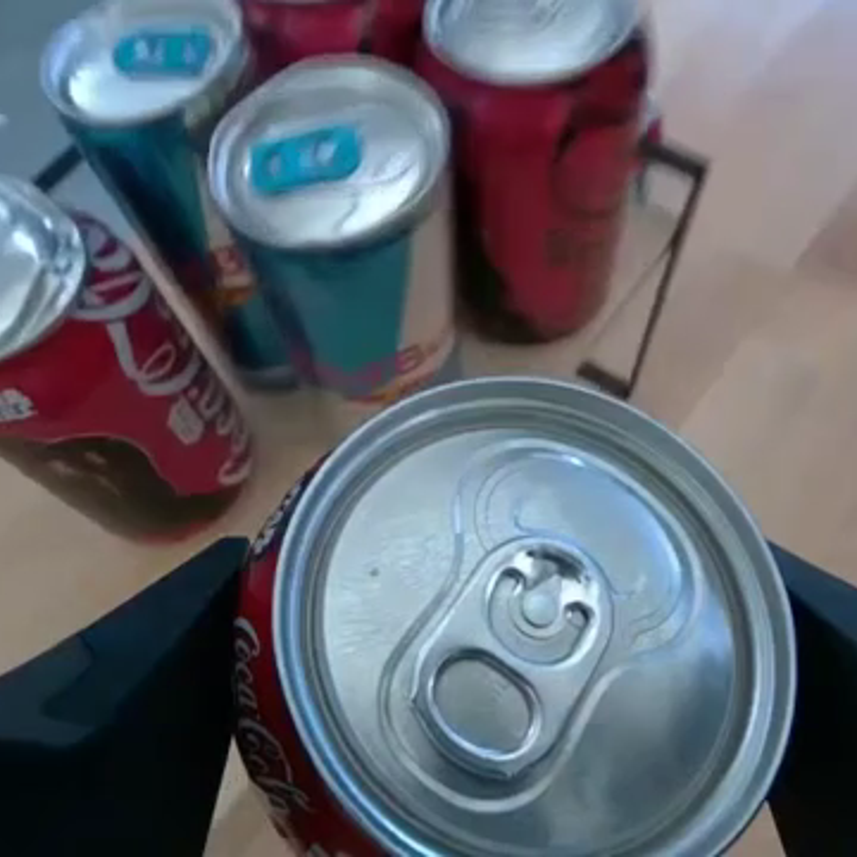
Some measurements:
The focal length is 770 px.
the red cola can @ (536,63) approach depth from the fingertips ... 0.112 meters
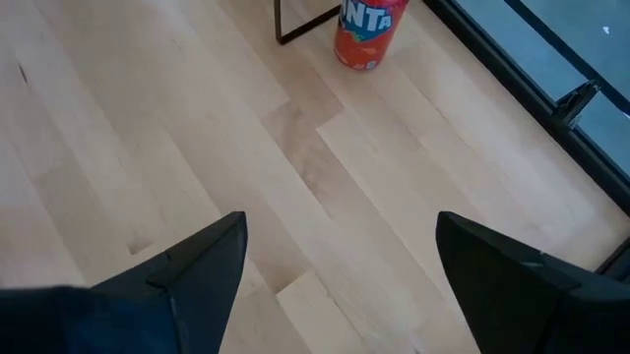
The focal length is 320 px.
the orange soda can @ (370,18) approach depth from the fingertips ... 0.253 meters
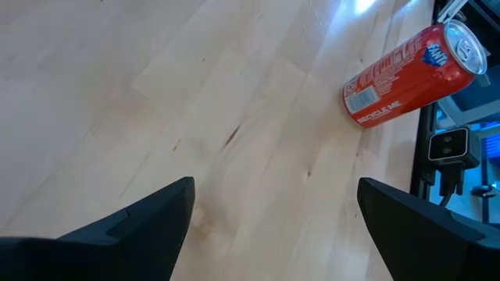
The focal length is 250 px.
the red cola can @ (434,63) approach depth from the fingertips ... 0.125 meters
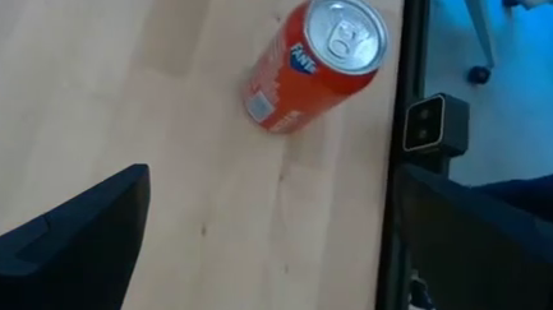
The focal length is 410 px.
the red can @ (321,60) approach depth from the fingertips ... 0.131 meters
